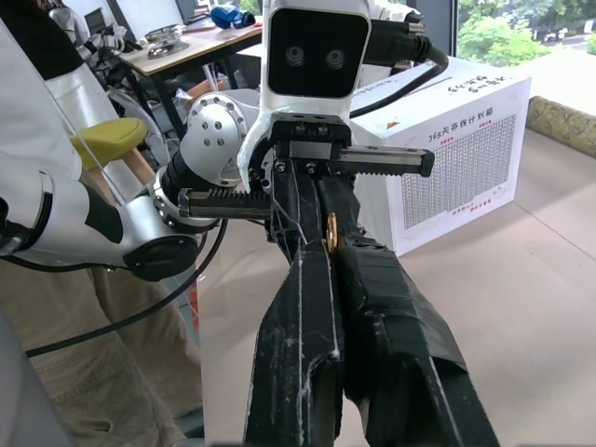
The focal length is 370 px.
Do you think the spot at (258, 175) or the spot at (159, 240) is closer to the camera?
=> the spot at (258, 175)
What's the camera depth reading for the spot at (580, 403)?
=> roughly 25.3 centimeters
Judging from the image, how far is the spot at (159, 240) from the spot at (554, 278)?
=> roughly 35.8 centimeters
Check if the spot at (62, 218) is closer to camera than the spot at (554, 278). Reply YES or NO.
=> YES
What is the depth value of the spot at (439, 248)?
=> roughly 39.4 centimeters
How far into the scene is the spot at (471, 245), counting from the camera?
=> roughly 38.6 centimeters
